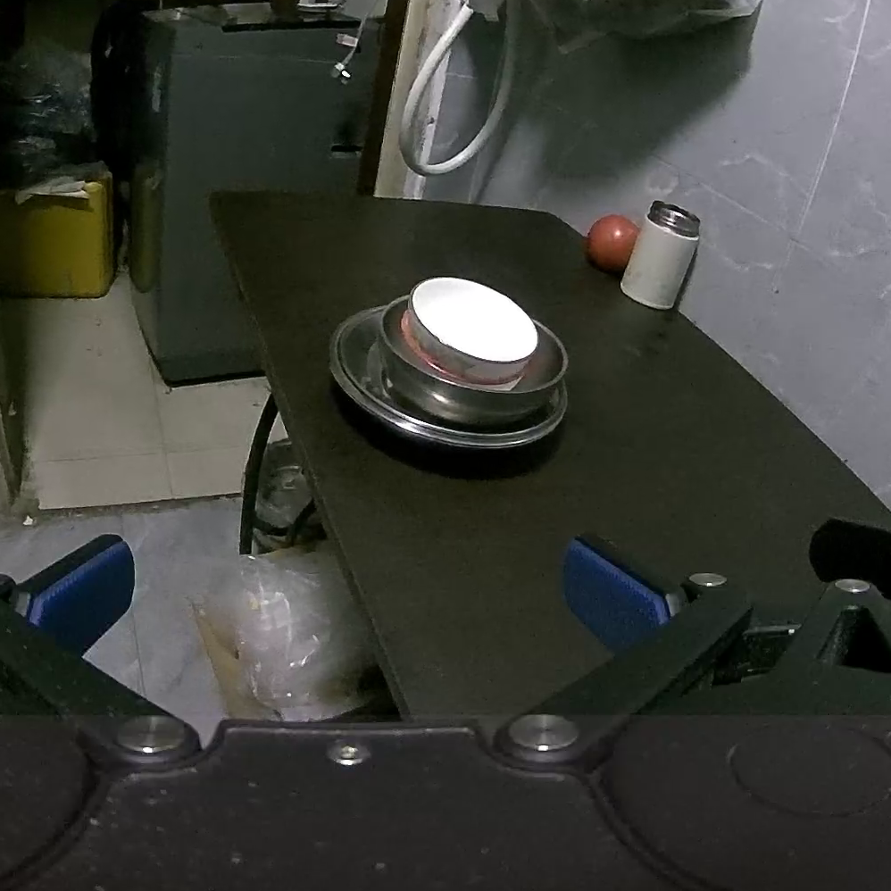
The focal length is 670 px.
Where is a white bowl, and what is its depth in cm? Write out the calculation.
Location: (467, 327)
Edge pixels: (409, 300), (528, 360)
Apparent span = sqrt((528 - 409)^2 + (360 - 300)^2) = 133 px
Physical span ≈ 8.4 cm
Distance = focal length * physical span / apparent span = 670 * 8.4 / 133 = 42.3 cm
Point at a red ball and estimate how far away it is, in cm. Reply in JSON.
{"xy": [611, 234], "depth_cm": 72.7}
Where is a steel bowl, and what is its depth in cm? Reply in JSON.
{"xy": [422, 387], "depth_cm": 40.5}
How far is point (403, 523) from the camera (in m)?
0.372
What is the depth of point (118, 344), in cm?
177.8
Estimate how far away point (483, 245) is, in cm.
75.1
